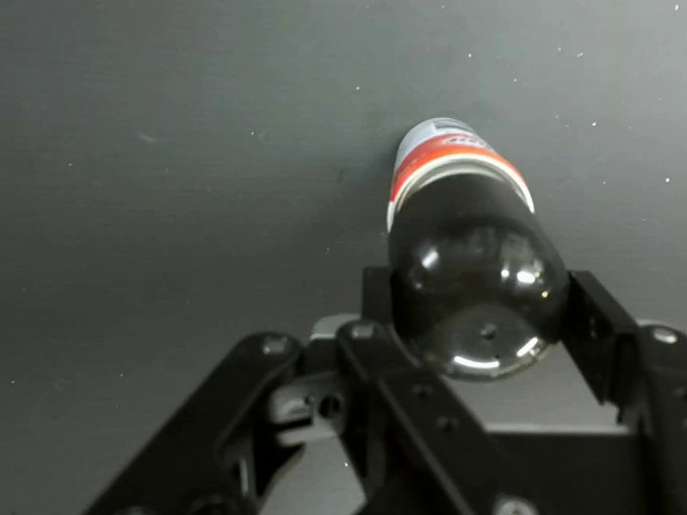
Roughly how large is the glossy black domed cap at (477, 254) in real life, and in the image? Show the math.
Actual size ≈ 6.4 cm
Edges: (472, 174), (486, 379)
Size in the image = √((486 − 472)² + (379 − 174)²) = 205 px
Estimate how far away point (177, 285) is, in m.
0.371
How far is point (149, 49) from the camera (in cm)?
32.4
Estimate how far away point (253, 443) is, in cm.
10.0
